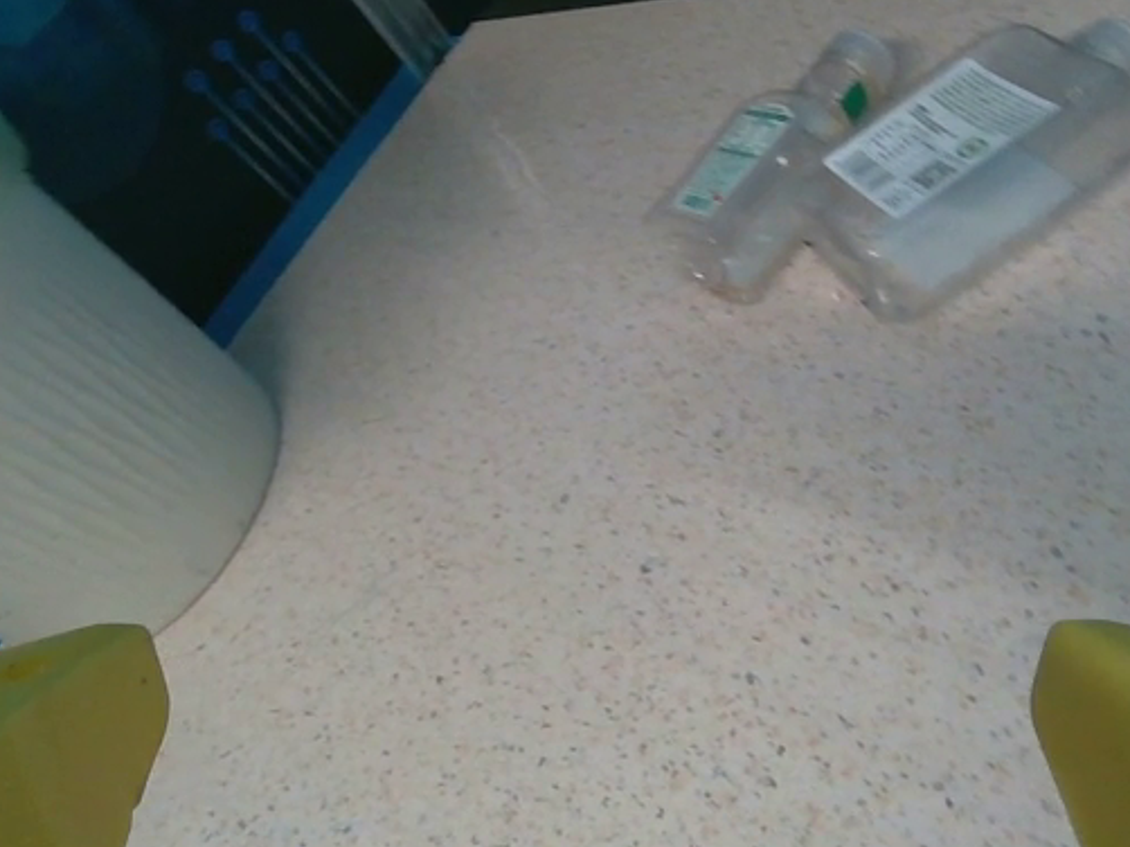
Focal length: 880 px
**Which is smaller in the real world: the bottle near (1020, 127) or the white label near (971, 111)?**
white label

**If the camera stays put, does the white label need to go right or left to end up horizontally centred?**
left

